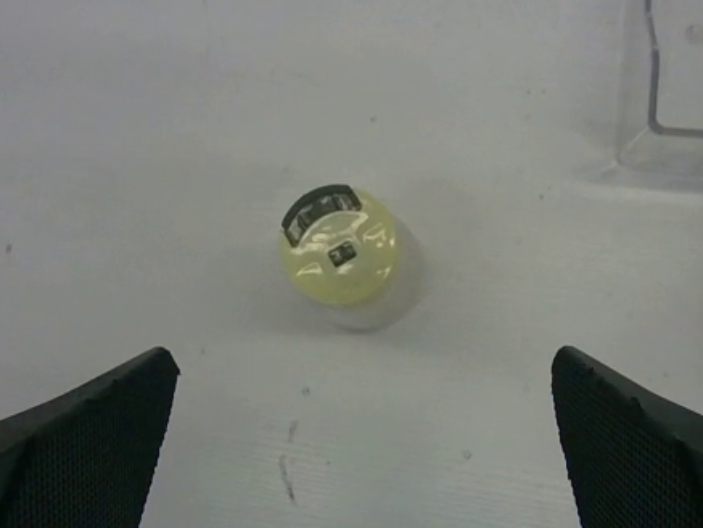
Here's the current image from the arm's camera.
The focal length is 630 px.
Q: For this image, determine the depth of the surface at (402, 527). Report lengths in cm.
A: 32.4 cm.
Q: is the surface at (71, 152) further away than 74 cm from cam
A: No.
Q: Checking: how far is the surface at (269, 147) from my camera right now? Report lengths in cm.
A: I'd estimate 35.9 cm.
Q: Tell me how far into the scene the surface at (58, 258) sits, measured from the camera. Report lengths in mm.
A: Around 367 mm.
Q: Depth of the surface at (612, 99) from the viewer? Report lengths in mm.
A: It's roughly 337 mm from the lens.
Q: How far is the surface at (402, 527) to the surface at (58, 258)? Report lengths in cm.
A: About 24.4 cm.
